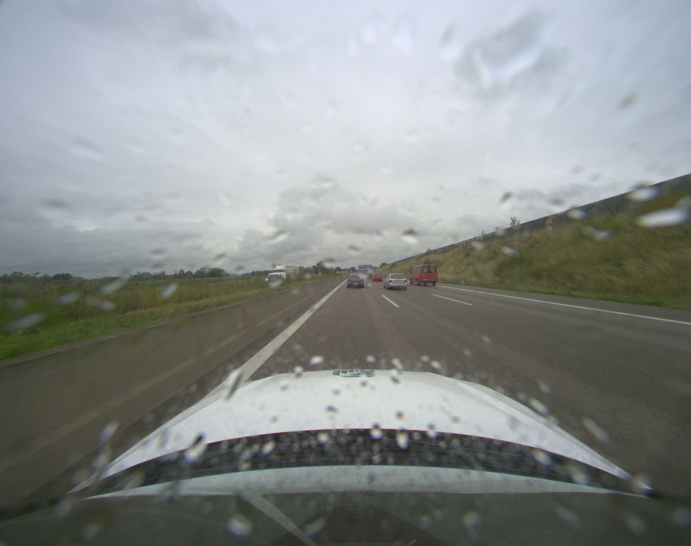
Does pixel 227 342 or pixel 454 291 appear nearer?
pixel 227 342

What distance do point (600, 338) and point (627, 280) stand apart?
14684 millimetres

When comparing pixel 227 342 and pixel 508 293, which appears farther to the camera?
pixel 508 293

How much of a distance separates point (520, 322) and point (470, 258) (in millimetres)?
41850

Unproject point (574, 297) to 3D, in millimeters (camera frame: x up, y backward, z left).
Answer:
(-1415, -14075, -12194)

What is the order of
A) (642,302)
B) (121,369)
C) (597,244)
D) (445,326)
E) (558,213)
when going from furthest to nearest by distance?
(558,213) > (597,244) > (642,302) > (445,326) > (121,369)

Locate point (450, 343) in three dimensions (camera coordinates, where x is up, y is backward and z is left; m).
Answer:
(-1.53, -5.59, -2.17)

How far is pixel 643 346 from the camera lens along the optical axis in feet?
16.8

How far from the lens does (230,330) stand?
16.5 ft

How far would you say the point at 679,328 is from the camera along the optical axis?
21.5ft

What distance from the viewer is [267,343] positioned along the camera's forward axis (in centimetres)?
562

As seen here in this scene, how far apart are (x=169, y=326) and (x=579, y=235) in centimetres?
3262

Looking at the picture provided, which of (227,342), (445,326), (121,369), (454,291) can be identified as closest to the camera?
(121,369)

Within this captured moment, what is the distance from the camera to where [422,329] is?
270 inches

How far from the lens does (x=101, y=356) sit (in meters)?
2.50

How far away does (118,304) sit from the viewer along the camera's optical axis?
4873mm

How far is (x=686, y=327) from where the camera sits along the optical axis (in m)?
6.66

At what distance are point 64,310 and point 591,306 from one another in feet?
52.0

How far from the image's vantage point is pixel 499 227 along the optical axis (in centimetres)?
4541

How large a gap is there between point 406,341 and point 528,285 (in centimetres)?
2296

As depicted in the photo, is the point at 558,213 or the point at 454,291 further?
the point at 558,213

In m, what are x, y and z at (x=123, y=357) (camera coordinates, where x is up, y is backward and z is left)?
(-0.89, -2.72, 2.38)

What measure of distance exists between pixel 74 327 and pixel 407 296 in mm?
14864
